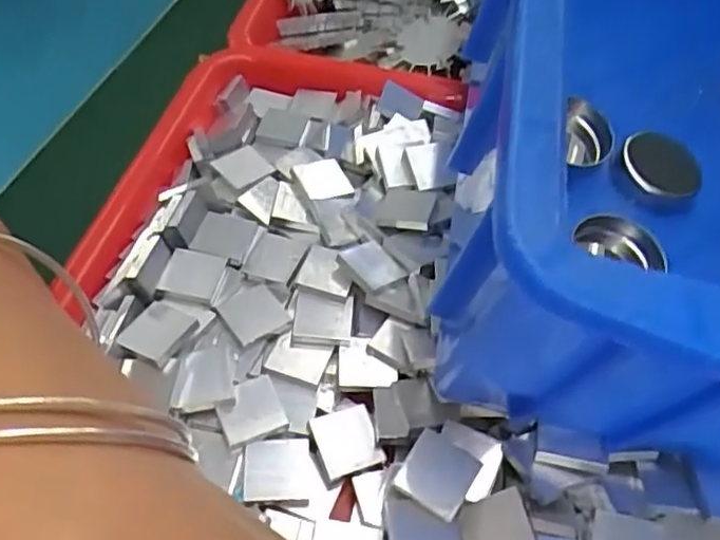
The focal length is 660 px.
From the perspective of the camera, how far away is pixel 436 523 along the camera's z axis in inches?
7.77

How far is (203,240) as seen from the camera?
259 mm

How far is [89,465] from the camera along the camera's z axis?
0.354ft

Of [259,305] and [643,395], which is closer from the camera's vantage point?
[643,395]

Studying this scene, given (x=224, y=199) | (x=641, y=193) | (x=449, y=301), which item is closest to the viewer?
(x=449, y=301)

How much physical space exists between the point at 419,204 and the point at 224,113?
113mm

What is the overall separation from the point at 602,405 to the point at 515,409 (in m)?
0.025

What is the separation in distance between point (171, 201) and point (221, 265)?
0.036 m

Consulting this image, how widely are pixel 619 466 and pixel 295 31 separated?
29.1 centimetres

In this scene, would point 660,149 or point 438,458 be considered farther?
point 660,149

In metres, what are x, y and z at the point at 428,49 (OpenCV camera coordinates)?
(0.036, -0.116, 0.350)

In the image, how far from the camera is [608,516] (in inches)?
7.41

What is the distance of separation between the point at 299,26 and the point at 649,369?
298mm

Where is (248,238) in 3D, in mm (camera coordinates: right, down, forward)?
(-44, -13, 263)

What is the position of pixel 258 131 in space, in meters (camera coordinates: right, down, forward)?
(-0.048, -0.064, 0.310)

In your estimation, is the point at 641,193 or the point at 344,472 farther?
the point at 641,193

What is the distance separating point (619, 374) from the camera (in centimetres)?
15.2

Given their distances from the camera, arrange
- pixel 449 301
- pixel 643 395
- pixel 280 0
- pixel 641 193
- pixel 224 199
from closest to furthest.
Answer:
pixel 643 395, pixel 449 301, pixel 641 193, pixel 224 199, pixel 280 0

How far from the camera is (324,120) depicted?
1.043ft

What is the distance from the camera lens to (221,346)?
0.237 meters

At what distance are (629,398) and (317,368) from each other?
0.108 metres

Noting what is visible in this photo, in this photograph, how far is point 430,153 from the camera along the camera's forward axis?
0.281 metres

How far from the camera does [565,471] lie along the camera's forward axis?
19.8 centimetres
